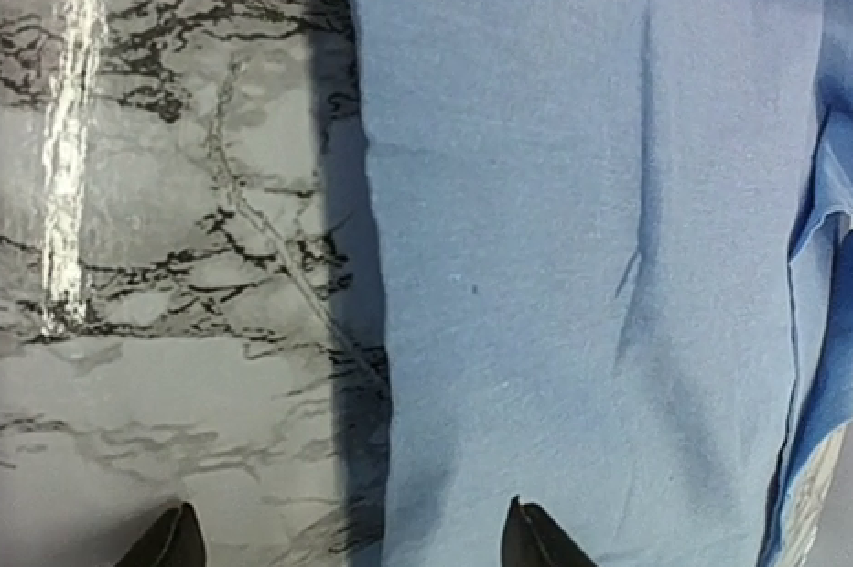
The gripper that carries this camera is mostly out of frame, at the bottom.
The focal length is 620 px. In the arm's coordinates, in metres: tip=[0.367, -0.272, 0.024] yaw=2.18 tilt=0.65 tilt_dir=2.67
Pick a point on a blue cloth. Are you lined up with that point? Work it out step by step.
Blue cloth: pixel (597, 233)
Where the gripper would land if lowered vertically: (300, 493)
Offset right in the image: about 0.085 m
Offset up in the image: about 0.041 m
Image right, in the arm's axes = (cos(yaw), sin(yaw)) = (cos(2.18), sin(2.18)) = (-0.572, 0.820)
Image up, in the arm's axes = (-sin(yaw), cos(yaw)) = (-0.820, -0.572)
Move = offset right * image right + offset up * image up = 0.085 * (-0.572, 0.820) + 0.041 * (-0.820, -0.572) = (-0.082, 0.046) m
New position = tip + move = (0.367, -0.272) + (-0.082, 0.046) = (0.285, -0.226) m
Distance to move = sqrt((-0.082)^2 + 0.046^2) = 0.094 m
Lined up (within 0.02 m)? 0.094 >= 0.02, so no
